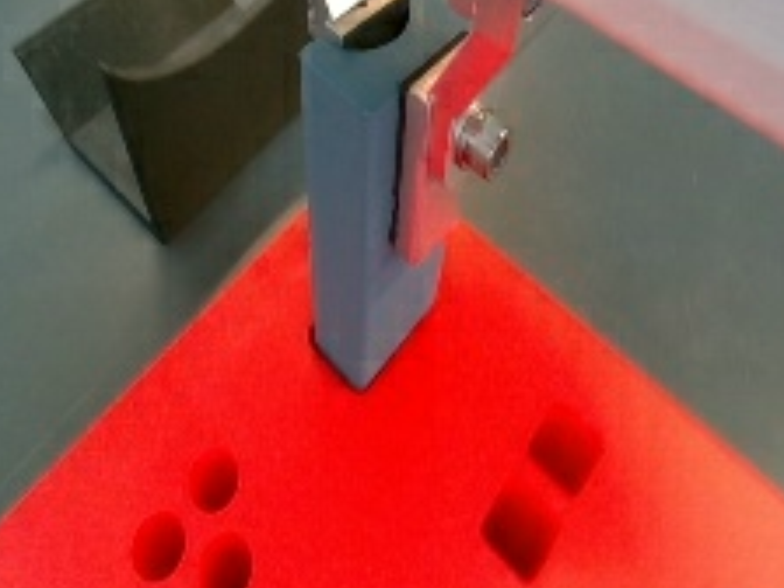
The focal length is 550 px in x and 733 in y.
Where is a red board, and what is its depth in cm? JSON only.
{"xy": [516, 540], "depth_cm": 17.3}
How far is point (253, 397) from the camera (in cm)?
17.3
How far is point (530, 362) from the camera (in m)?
0.179
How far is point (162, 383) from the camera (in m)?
0.174
